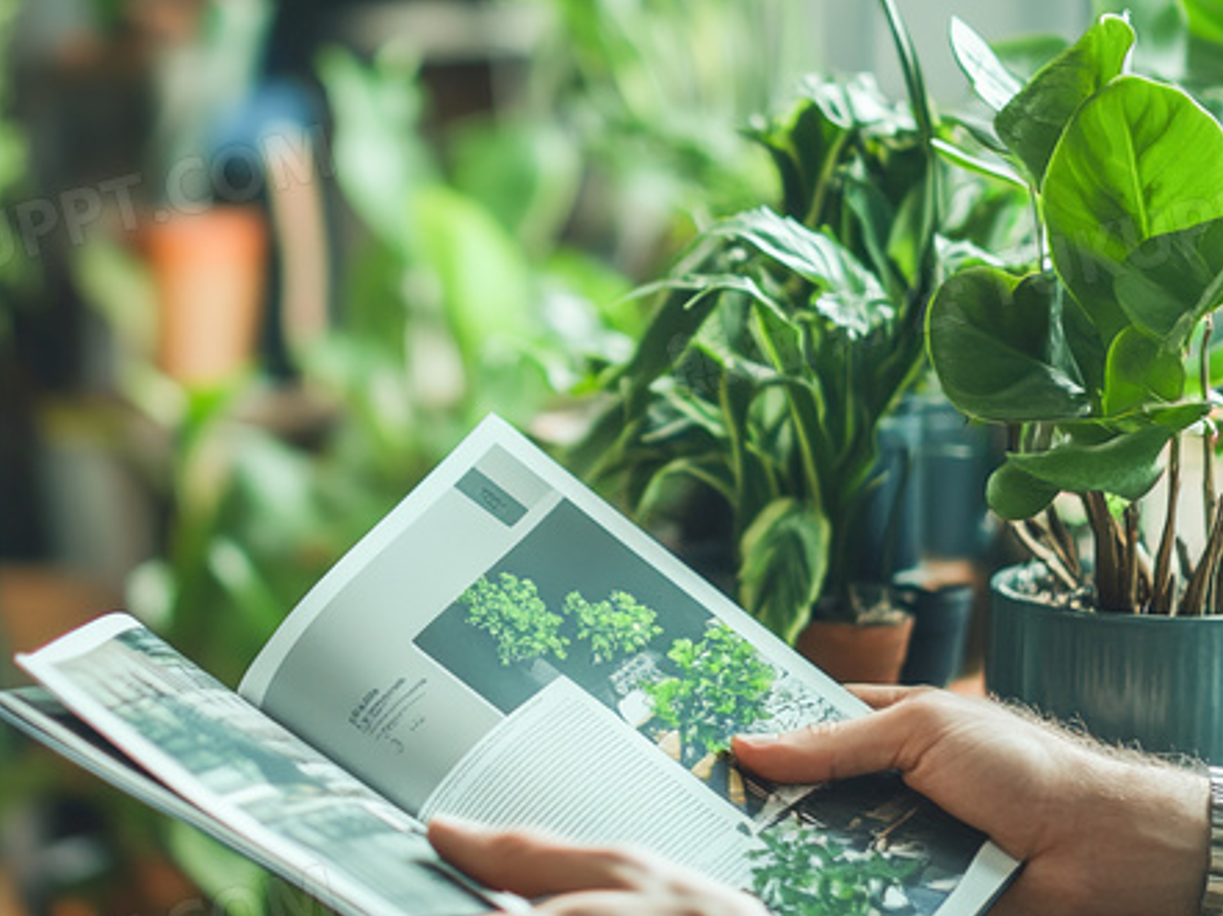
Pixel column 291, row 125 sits 2.12 metres from the camera.
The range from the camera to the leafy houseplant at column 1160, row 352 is 0.87 metres.
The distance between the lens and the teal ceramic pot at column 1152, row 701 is 0.93 metres.
